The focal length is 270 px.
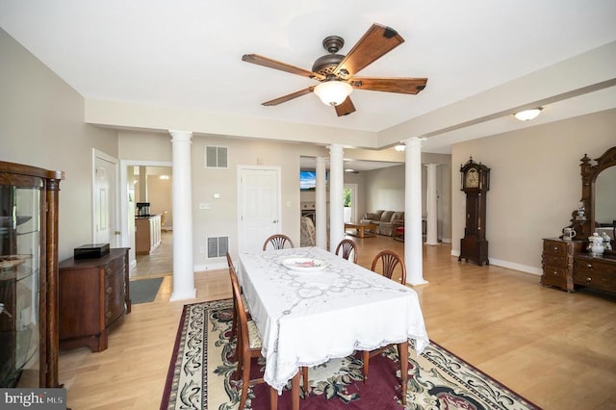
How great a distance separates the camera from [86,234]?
3.13 meters

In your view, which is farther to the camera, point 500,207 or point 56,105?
point 500,207

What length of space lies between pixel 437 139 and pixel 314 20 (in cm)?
464

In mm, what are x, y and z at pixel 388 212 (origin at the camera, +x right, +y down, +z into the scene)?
(2977, 267, 9820)

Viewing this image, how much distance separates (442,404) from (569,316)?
2.42 meters

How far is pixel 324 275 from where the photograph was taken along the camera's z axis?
2.09 m

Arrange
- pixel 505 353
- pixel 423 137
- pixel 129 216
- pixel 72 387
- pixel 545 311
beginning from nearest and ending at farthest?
1. pixel 72 387
2. pixel 505 353
3. pixel 545 311
4. pixel 423 137
5. pixel 129 216

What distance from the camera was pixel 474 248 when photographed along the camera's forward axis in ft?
17.3

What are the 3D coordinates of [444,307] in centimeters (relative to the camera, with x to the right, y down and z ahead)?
(165, 124, 322)

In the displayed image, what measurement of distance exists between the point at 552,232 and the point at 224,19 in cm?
558

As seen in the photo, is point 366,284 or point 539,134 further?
point 539,134

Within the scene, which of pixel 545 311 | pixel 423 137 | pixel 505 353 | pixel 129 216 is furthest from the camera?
pixel 129 216

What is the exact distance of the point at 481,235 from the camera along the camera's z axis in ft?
17.4

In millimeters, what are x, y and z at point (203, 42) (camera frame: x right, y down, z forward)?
(-784, -1218, 1991)

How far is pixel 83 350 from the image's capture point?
2.37 meters

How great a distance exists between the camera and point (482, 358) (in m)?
2.20

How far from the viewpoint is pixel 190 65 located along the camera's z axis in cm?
235

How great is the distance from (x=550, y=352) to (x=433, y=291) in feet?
5.07

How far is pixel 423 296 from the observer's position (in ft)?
11.7

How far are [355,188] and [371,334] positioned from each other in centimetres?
1062

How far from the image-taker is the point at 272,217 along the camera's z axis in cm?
541

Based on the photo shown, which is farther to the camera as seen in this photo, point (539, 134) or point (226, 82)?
point (539, 134)

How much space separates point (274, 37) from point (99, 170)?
3.14 meters
